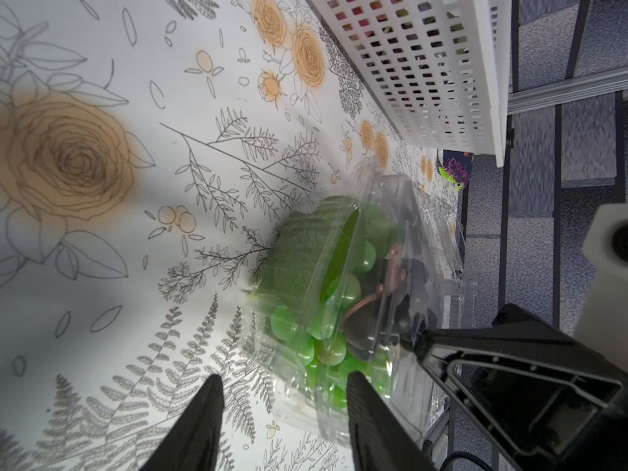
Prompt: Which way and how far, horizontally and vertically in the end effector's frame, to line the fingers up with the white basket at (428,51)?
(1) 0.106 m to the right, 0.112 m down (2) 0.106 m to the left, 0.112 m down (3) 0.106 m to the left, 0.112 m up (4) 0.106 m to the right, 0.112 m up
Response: 4

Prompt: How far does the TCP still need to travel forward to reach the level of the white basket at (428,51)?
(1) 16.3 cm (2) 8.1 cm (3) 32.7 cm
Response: 1

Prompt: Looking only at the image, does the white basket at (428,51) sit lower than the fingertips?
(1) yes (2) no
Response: 2

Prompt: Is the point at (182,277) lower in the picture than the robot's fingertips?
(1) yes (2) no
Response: 2

